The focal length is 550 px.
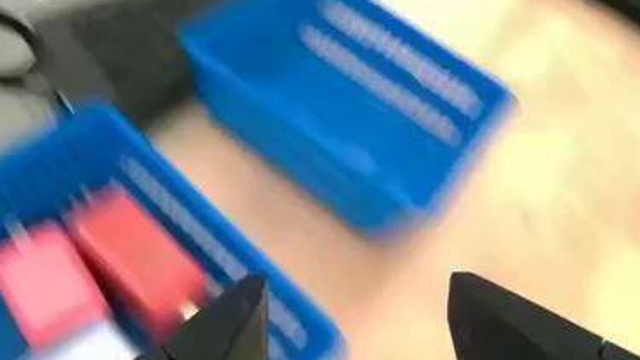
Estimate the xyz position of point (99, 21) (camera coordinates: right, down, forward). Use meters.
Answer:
(-0.292, -0.210, 0.726)

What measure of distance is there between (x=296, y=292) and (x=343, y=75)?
18.9 cm

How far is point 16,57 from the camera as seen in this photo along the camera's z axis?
1.341 m

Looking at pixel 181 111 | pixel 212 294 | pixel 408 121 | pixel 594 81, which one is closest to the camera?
pixel 212 294

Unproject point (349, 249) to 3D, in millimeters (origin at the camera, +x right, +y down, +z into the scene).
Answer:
(15, 37, 291)

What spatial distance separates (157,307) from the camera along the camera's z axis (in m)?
0.206

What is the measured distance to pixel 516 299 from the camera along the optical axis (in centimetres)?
9.1

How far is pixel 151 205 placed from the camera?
247mm

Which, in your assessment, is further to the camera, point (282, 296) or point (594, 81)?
point (594, 81)

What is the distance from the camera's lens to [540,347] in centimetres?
7.3

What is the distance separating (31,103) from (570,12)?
121.6 cm

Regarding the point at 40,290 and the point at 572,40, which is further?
the point at 572,40

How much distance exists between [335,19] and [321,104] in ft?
0.179

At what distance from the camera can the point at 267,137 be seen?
28.9 centimetres

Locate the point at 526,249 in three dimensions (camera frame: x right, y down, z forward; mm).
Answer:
(119, 40, 320)

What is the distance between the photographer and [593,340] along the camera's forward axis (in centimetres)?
7.5

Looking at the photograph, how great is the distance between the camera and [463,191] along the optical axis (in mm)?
333

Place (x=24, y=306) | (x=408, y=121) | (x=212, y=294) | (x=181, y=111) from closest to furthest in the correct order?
(x=24, y=306), (x=212, y=294), (x=181, y=111), (x=408, y=121)

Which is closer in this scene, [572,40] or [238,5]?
[238,5]

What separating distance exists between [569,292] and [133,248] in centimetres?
23.5

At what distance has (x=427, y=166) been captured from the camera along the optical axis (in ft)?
1.099

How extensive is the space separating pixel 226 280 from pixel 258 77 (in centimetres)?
14.8
